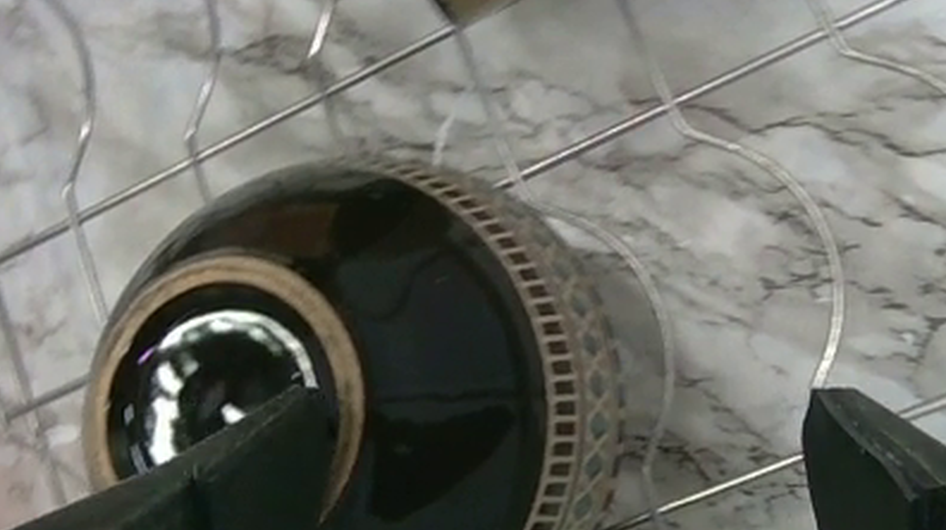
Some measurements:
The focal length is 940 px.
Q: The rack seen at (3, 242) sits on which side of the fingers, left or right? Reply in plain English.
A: From what I can see, left.
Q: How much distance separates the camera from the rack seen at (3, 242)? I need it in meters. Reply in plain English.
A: Its depth is about 0.302 m.
